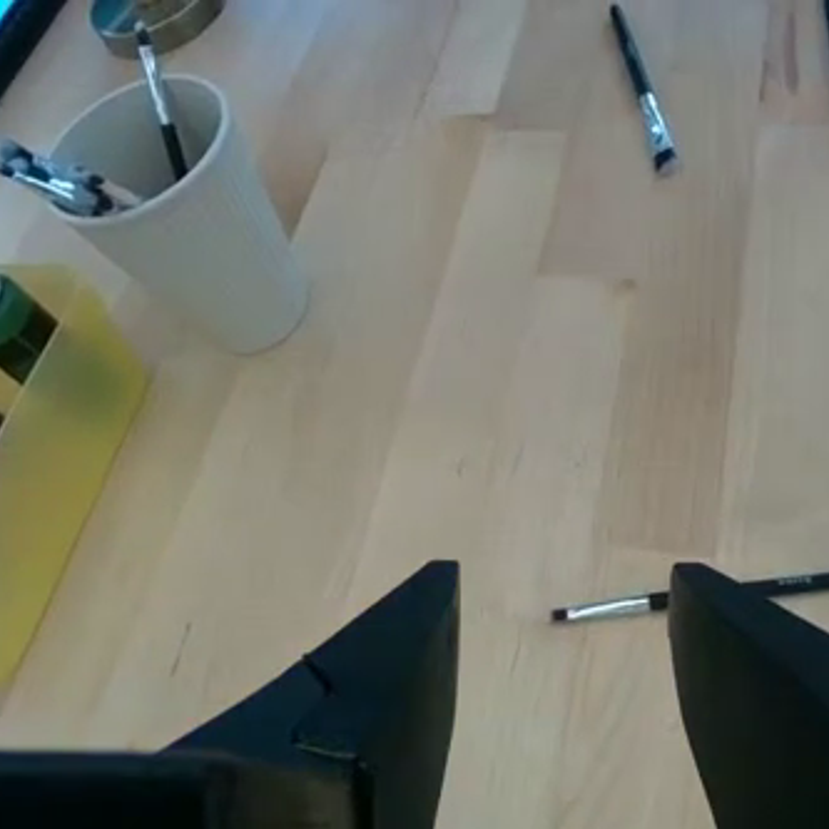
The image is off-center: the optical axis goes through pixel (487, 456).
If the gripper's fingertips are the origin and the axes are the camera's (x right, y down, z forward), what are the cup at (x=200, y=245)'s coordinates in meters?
(-0.127, -0.105, 0.218)
